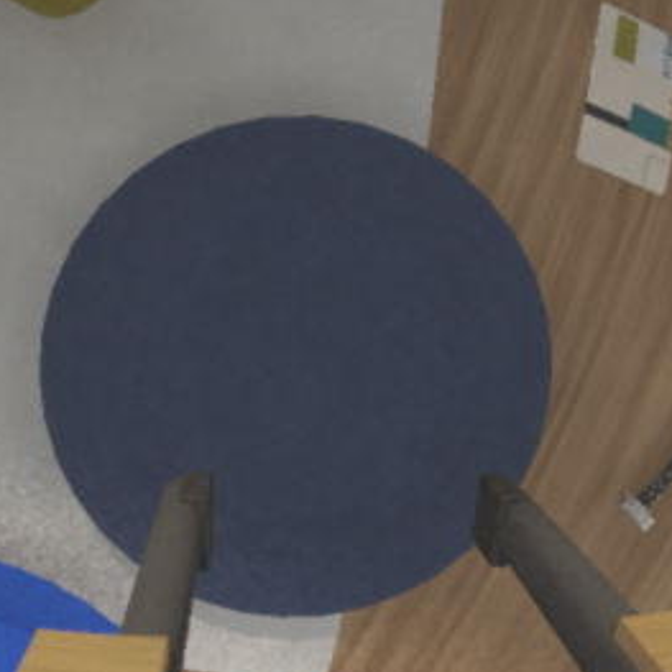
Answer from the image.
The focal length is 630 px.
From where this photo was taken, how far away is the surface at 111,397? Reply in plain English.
The estimated depth of the surface at 111,397 from the camera is 10.4 in.
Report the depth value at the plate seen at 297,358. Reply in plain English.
The plate seen at 297,358 has a depth from the camera of 10.9 in.
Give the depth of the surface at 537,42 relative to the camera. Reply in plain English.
The camera sees the surface at 537,42 at a depth of 10.7 in.
